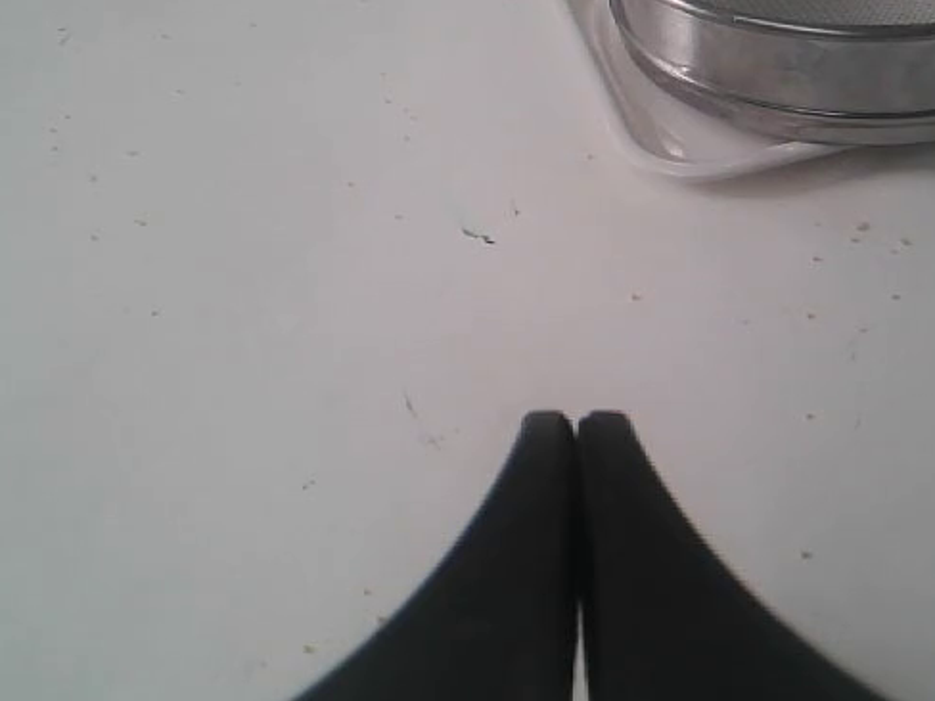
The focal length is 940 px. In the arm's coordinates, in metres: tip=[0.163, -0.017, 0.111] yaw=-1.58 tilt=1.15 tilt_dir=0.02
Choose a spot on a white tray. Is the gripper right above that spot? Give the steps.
White tray: pixel (663, 136)
Spot straight below the gripper: below the picture
Gap right in the picture ~ 0.029 m
Gap up in the picture ~ 0.212 m
Picture right, in the arm's axes = (cos(yaw), sin(yaw)) = (cos(-1.58), sin(-1.58)) = (-0.009, -1.000)
Picture up, in the arm's axes = (-sin(yaw), cos(yaw)) = (1.000, -0.009)
Move = gap right * picture right + gap up * picture up = 0.029 * (-0.009, -1.000) + 0.212 * (1.000, -0.009) = (0.212, -0.031) m
Target = tip + move = (0.163, -0.017) + (0.212, -0.031) = (0.375, -0.048) m
Length of the move = sqrt(0.212**2 + (-0.031)**2) = 0.214 m
Lined up (within 0.02 m)? 0.214 >= 0.02, so no
